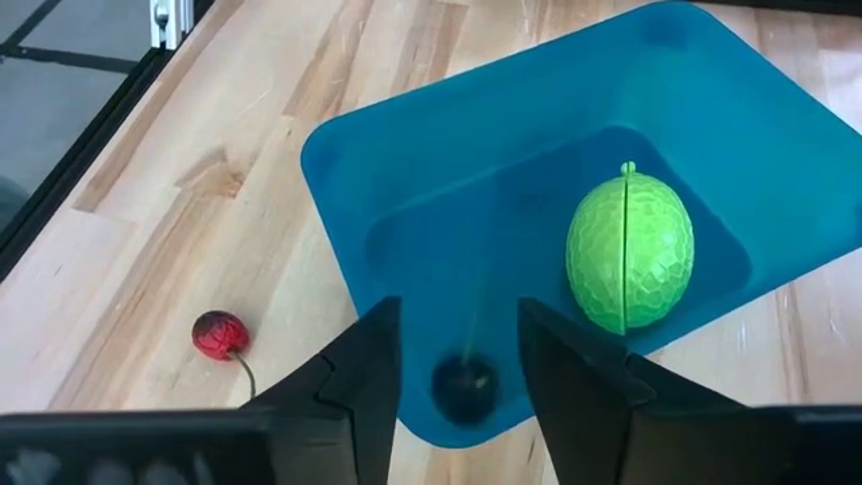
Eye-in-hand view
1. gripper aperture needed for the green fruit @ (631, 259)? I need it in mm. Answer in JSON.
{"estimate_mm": 57}
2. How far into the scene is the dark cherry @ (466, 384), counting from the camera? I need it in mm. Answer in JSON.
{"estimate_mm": 183}
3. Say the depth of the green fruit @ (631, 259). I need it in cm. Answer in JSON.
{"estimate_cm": 16.2}
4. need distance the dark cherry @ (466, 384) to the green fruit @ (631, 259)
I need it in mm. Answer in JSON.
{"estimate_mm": 82}
